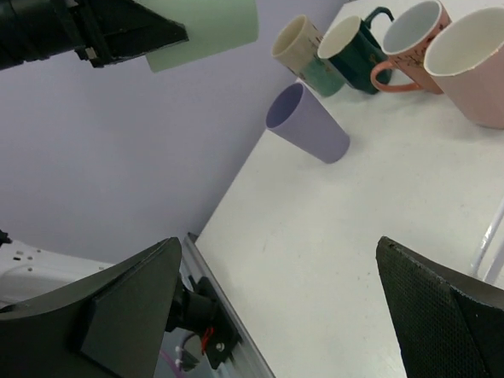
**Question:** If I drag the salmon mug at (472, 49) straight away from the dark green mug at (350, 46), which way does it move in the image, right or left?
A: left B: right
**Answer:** B

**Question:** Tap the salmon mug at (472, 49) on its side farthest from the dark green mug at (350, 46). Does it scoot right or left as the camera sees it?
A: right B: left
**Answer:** B

